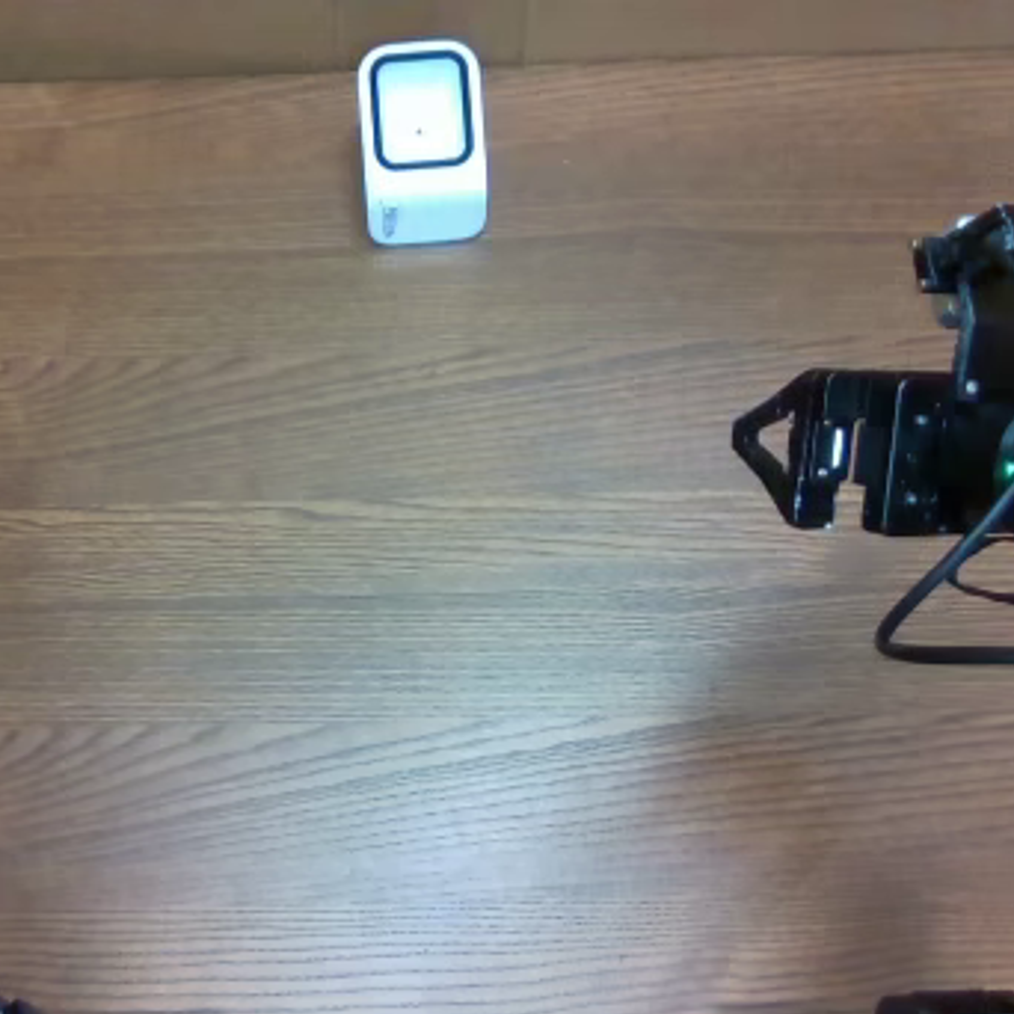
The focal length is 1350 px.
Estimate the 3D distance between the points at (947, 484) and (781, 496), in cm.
6.7
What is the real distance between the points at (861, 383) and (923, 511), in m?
0.058
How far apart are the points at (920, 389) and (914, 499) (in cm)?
4.5
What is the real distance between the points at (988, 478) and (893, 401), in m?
0.047
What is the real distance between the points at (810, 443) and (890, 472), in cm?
3.3
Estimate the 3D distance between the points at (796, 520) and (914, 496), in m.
0.047
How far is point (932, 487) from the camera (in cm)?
55.5
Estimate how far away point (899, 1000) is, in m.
0.699
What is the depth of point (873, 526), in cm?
55.4
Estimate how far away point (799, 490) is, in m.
0.565
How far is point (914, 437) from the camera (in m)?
0.550
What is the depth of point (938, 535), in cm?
56.3
